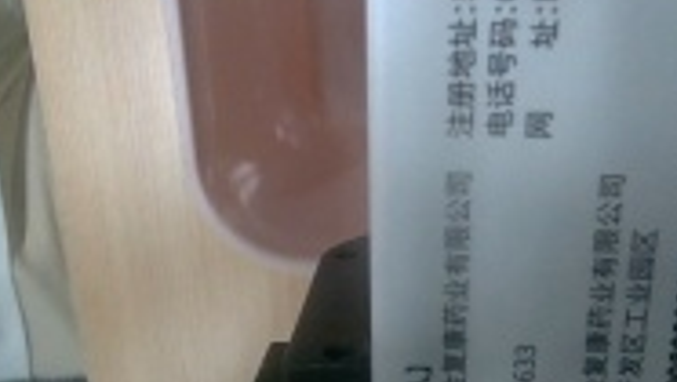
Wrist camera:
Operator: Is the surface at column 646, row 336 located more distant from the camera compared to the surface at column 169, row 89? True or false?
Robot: False.
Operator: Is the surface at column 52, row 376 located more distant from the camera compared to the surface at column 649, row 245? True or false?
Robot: True.
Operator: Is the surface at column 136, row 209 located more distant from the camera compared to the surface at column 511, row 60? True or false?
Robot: True.
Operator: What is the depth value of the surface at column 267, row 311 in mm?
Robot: 322 millimetres.
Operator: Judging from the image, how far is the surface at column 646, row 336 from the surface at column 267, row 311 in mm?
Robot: 265 millimetres.
